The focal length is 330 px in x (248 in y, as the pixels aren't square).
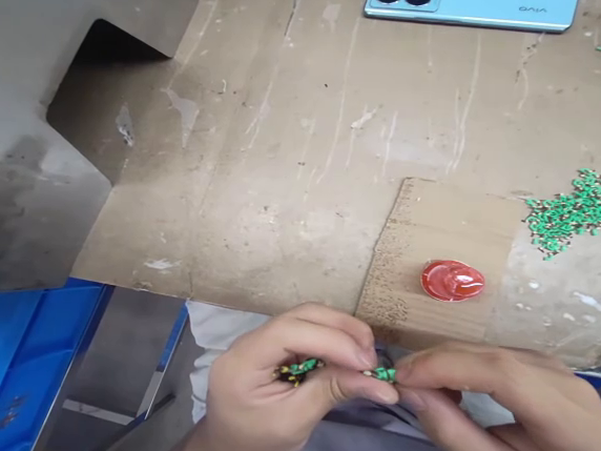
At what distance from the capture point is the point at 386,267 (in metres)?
0.240

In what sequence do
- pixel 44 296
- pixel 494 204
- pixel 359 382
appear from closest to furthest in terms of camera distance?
pixel 359 382, pixel 494 204, pixel 44 296

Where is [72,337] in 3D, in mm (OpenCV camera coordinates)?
(-339, 221, 493)

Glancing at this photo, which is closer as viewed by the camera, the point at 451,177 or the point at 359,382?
the point at 359,382

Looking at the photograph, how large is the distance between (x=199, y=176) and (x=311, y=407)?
0.227 m

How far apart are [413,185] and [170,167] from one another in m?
0.200

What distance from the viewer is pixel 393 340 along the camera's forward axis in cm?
23.0

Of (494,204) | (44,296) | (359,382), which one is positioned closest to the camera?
(359,382)

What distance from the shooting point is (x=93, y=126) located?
0.985ft

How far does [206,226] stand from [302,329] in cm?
15.8

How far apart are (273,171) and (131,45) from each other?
0.678 feet

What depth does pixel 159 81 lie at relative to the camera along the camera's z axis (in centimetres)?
30.1

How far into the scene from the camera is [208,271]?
10.24 inches

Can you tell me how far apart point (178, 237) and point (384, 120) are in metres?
0.210

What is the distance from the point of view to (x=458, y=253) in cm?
23.7

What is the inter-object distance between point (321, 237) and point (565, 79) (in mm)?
252

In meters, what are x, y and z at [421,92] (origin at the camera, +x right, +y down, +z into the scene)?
(0.099, -0.143, 0.268)

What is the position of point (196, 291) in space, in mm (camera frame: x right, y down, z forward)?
(-82, 70, 260)

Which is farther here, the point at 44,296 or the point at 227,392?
the point at 44,296

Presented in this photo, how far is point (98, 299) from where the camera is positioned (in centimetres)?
50.4

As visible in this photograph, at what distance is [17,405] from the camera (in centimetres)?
44.7

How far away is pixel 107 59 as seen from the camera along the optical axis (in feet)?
1.013

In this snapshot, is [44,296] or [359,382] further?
[44,296]
